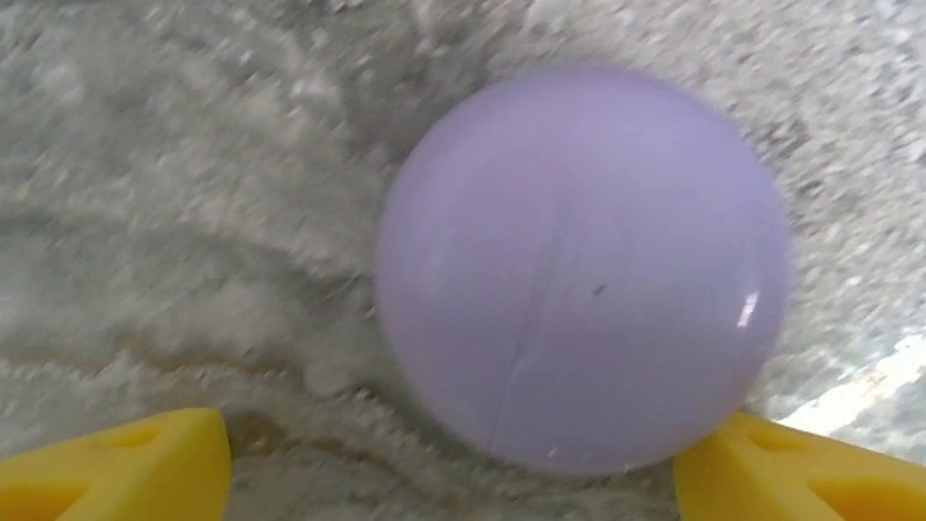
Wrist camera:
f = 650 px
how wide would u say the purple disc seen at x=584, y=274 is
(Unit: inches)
1.9 in.
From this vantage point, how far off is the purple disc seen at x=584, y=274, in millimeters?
72 mm.
